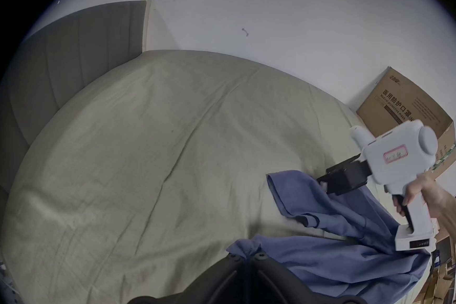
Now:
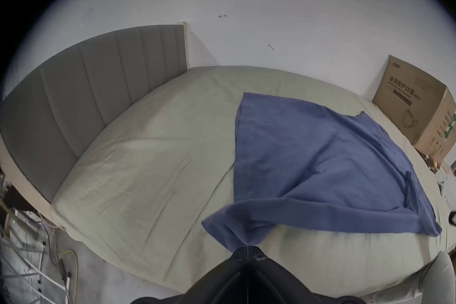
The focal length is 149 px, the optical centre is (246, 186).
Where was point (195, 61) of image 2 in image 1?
[152, 44]
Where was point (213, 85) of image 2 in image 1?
[141, 81]
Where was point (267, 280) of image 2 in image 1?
on the gripper
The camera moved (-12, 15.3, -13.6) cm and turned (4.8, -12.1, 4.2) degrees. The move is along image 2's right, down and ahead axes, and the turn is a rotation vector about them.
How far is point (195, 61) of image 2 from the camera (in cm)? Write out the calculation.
Match in image 1: (152, 44)
Lens distortion: too large to triangulate
Depth ≈ 79.7 cm
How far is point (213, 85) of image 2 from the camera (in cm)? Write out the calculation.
Match in image 1: (141, 81)
Lens distortion: too large to triangulate
Depth ≈ 50.6 cm
